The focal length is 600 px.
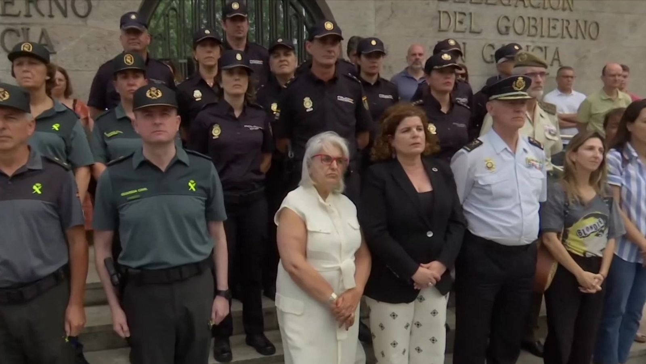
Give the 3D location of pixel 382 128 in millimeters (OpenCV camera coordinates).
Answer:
(346, -306, 3432)

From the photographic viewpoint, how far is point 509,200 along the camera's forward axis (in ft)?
11.4

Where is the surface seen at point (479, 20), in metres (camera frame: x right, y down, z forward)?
(2.06, -2.13, 7.85)

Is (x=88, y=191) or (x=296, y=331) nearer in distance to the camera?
(x=296, y=331)

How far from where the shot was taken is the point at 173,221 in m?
2.77

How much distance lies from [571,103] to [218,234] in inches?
226

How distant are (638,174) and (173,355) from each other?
3.26 m

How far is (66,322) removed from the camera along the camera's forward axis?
2758 millimetres

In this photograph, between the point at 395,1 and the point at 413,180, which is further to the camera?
the point at 395,1

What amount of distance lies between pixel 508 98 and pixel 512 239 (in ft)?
2.67

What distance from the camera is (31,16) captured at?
574 centimetres

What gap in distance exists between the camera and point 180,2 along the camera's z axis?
646 centimetres

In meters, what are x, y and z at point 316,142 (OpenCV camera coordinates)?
(-0.03, -0.20, 3.04)

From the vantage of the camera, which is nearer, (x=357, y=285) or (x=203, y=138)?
(x=357, y=285)

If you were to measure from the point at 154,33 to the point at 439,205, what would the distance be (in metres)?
4.32

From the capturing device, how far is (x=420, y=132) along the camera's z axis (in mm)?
3291

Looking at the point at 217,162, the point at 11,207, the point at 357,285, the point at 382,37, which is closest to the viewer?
the point at 11,207

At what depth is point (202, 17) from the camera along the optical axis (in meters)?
6.55

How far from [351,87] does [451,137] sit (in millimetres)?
795

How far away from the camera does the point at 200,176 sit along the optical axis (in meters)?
2.88

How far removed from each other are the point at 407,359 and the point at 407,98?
317cm

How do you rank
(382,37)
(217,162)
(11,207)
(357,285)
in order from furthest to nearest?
(382,37), (217,162), (357,285), (11,207)

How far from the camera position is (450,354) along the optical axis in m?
4.45
